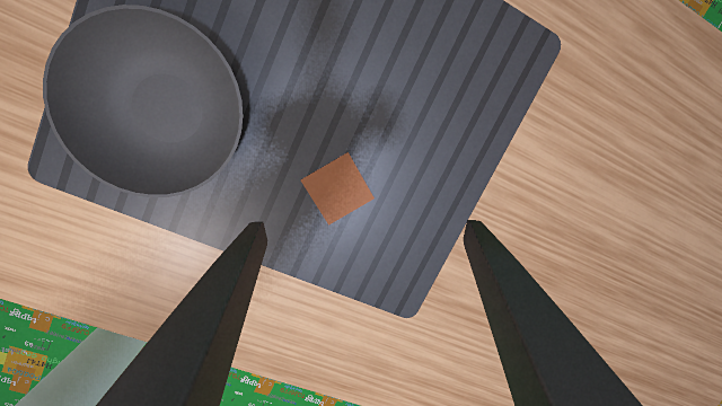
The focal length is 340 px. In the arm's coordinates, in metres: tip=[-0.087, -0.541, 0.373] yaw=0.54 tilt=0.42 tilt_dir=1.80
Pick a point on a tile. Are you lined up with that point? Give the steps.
Tile: at (337, 188)
Spot straight below the gripper: (330, 150)
Offset right in the image: about 0.007 m
Offset up in the image: about -0.044 m
Image right, in the arm's axes = (cos(yaw), sin(yaw)) = (cos(0.54), sin(0.54)) = (0.858, 0.514)
Image up, in the arm's axes = (-sin(yaw), cos(yaw)) = (-0.514, 0.858)
Move = offset right * image right + offset up * image up = 0.007 * (0.858, 0.514) + (-0.044) * (-0.514, 0.858) = (0.029, -0.034) m
Target = tip + move = (-0.087, -0.541) + (0.029, -0.034) = (-0.058, -0.575) m
Distance to move = sqrt(0.029^2 + (-0.034)^2) = 0.045 m
Lined up (within 0.02 m)? 0.045 >= 0.02, so no
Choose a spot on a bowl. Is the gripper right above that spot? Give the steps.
Bowl: at (142, 100)
Spot straight below the gripper: (330, 150)
Offset right in the image: about -0.191 m
Offset up in the image: about 0.056 m
Image right, in the arm's axes = (cos(yaw), sin(yaw)) = (cos(0.54), sin(0.54)) = (0.858, 0.514)
Image up, in the arm's axes = (-sin(yaw), cos(yaw)) = (-0.514, 0.858)
Move = offset right * image right + offset up * image up = -0.191 * (0.858, 0.514) + 0.056 * (-0.514, 0.858) = (-0.193, -0.050) m
Target = tip + move = (-0.087, -0.541) + (-0.193, -0.050) = (-0.280, -0.591) m
Distance to move = sqrt((-0.193)^2 + (-0.050)^2) = 0.199 m
Lined up (within 0.02 m)? 0.199 >= 0.02, so no
